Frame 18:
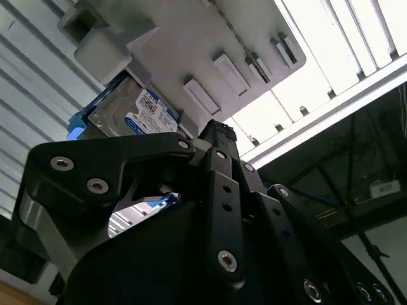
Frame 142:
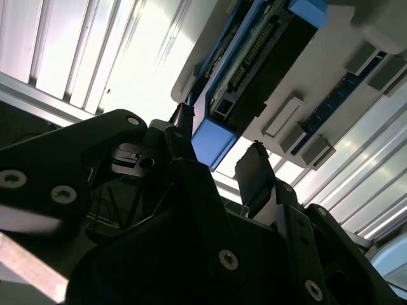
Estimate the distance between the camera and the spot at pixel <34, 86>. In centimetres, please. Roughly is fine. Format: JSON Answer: {"value_cm": 29}
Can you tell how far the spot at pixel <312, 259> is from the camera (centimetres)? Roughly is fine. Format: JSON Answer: {"value_cm": 8}
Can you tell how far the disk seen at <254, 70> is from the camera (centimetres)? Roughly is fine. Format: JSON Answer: {"value_cm": 13}
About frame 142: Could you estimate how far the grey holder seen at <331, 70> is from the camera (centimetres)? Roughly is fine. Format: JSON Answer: {"value_cm": 27}
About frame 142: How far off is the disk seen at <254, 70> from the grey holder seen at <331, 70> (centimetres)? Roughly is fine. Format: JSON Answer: {"value_cm": 19}
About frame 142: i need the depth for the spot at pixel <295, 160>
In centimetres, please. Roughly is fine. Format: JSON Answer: {"value_cm": 33}
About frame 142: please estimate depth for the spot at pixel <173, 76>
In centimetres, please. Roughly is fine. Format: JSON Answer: {"value_cm": 28}
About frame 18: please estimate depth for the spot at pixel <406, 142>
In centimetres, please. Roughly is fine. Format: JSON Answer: {"value_cm": 128}
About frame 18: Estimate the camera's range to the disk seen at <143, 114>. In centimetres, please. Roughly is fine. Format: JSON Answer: {"value_cm": 26}
